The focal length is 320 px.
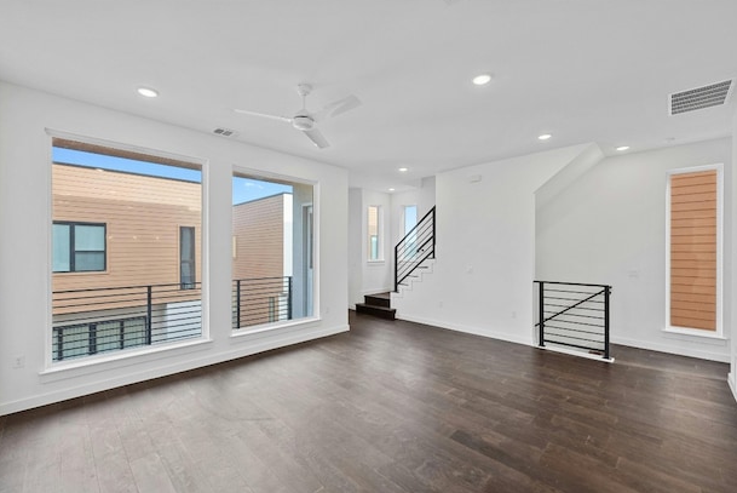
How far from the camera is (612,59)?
2.55 metres

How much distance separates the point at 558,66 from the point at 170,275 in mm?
4947

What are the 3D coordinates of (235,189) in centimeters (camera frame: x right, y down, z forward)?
(-194, -83, 474)

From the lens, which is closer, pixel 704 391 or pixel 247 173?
pixel 704 391

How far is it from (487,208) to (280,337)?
4.22 m

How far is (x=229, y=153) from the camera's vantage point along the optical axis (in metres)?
4.60

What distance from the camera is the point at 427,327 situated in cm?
641

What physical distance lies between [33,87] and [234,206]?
220 cm

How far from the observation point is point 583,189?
18.2 feet

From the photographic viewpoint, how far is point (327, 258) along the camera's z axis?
19.1 feet

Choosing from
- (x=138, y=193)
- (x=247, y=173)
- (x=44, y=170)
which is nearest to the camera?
(x=44, y=170)

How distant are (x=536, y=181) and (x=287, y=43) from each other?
4.35 metres

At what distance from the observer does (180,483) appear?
6.96 feet

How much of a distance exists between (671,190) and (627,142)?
1.24m

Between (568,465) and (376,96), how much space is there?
11.4 ft

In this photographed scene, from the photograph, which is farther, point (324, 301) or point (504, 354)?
point (324, 301)

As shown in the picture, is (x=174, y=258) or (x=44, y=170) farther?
(x=174, y=258)

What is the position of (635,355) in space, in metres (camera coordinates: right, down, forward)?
(3.95, 1.61, 4.63)

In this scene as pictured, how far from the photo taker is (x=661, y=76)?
280 cm

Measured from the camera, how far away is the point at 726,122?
12.5ft

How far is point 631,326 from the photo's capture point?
5.09m

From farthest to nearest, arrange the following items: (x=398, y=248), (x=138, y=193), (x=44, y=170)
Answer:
(x=398, y=248), (x=138, y=193), (x=44, y=170)

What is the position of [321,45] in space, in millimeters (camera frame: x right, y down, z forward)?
(-350, -1500, 2425)
